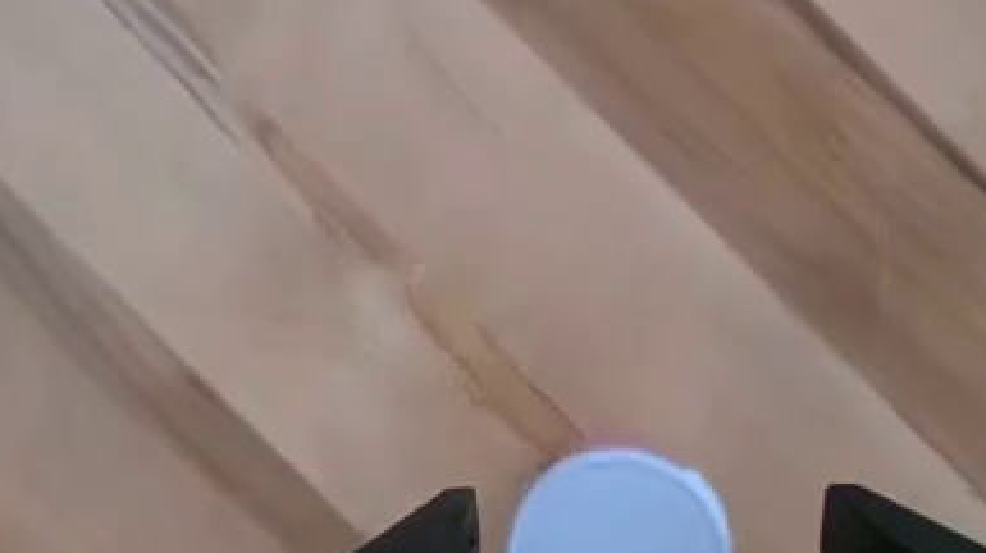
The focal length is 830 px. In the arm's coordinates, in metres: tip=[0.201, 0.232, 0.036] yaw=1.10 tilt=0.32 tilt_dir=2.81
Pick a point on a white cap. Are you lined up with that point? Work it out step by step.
White cap: pixel (623, 541)
Where the gripper would land: (663, 517)
Error right in the picture ≈ -0.005 m
Error up in the picture ≈ 0.001 m
Picture right, in the arm's axes = (cos(yaw), sin(yaw)) = (cos(1.10), sin(1.10)) = (0.454, 0.891)
Picture up, in the arm's axes = (-sin(yaw), cos(yaw)) = (-0.891, 0.454)
Move = error right · picture right + error up · picture up = -0.005 · (0.454, 0.891) + 0.001 · (-0.891, 0.454) = (-0.003, -0.004) m
Target = tip + move = (0.201, 0.232) + (-0.003, -0.004) = (0.198, 0.228) m
Distance to move = √((-0.003)² + (-0.004)²) = 0.005 m
Lined up (within 0.02 m)? 0.005 < 0.02, so yes
